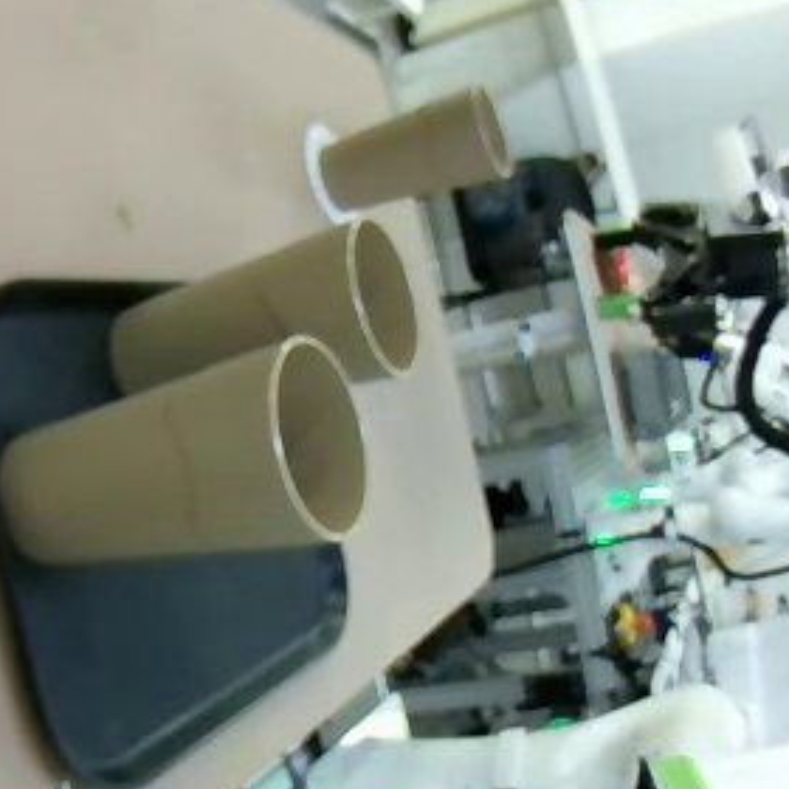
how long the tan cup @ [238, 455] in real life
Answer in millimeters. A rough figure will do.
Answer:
167 millimetres
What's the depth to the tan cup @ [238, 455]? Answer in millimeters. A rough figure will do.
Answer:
392 millimetres
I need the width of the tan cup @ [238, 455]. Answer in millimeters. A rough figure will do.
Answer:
71 millimetres
